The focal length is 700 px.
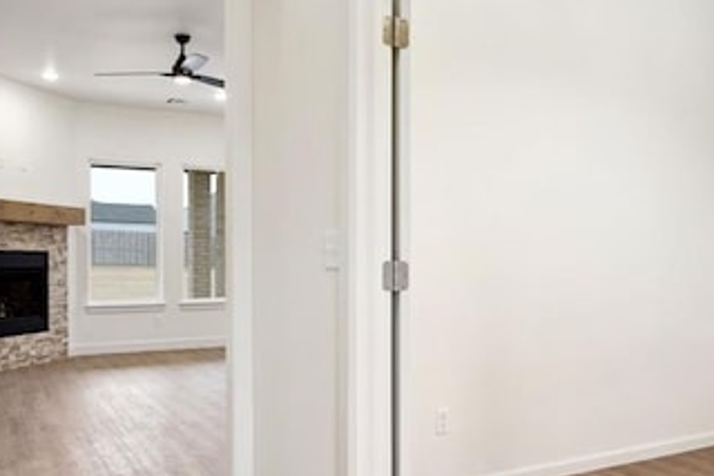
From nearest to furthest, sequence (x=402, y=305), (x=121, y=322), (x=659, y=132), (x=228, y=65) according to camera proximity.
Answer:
(x=402, y=305)
(x=228, y=65)
(x=659, y=132)
(x=121, y=322)

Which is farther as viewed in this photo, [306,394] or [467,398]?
[467,398]

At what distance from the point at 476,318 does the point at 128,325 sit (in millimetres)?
6049

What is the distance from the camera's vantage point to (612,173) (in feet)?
12.4

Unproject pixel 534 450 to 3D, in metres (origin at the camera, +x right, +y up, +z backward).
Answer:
(0.90, -1.07, -3.49)

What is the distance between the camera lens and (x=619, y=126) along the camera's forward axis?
3807mm

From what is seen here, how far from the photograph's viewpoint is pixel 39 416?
4968 mm

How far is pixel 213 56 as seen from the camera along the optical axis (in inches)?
264

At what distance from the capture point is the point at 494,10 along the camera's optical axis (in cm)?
342

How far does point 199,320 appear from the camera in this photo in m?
8.87

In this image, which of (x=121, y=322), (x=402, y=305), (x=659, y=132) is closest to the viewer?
(x=402, y=305)

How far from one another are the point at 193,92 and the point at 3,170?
2.08 metres

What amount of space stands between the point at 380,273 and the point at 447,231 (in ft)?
4.33

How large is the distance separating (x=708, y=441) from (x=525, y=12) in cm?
269

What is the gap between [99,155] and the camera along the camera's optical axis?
8.25 meters

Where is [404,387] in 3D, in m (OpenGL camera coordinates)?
(0.14, -0.45, -2.06)

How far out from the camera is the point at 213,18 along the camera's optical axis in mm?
5561

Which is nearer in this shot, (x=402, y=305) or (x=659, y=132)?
(x=402, y=305)

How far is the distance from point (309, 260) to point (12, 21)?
442 centimetres

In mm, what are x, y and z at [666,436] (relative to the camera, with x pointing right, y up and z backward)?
(1761, -1134, -3923)

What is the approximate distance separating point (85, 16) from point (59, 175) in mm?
2910

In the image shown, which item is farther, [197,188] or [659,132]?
[197,188]

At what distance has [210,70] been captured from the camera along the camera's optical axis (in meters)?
7.13
